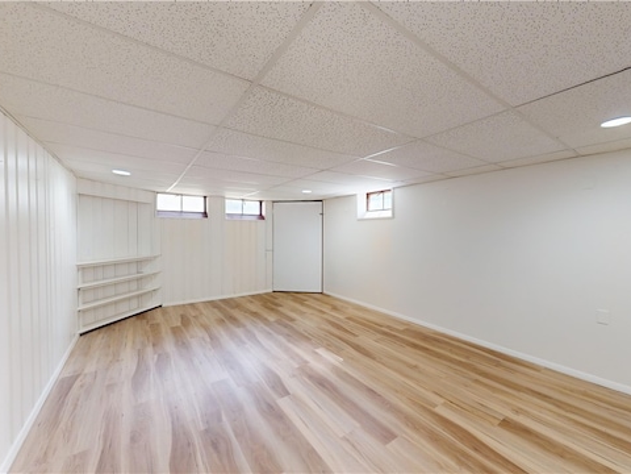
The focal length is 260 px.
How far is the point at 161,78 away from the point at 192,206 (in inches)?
186

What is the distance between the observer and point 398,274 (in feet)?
14.1

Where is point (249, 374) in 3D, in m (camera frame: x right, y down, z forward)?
(-0.63, 1.38, 2.74)

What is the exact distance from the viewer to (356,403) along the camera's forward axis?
2.17 metres

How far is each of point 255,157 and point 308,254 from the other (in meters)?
3.75

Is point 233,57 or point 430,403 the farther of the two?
point 430,403

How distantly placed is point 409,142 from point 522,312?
237 cm

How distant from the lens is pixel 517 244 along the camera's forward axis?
280 centimetres

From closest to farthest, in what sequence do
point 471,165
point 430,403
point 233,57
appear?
point 233,57 < point 430,403 < point 471,165

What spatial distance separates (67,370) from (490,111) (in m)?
4.36

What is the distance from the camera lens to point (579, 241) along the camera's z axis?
7.68ft

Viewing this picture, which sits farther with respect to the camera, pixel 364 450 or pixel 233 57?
pixel 364 450

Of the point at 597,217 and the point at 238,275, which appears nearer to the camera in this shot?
the point at 597,217

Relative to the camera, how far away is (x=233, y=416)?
6.95ft

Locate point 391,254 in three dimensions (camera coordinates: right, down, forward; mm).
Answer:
(1351, 312, 4436)

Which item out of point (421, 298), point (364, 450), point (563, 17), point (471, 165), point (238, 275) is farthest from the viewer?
point (238, 275)

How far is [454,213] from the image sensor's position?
343 centimetres

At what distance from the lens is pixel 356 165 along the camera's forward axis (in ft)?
9.46

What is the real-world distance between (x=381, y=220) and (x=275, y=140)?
9.61ft

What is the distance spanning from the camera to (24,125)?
2037 mm

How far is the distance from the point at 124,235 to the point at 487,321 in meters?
5.67

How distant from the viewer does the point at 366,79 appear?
1.27 meters

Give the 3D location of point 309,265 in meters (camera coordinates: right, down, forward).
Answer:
(-0.07, 0.67, 6.20)
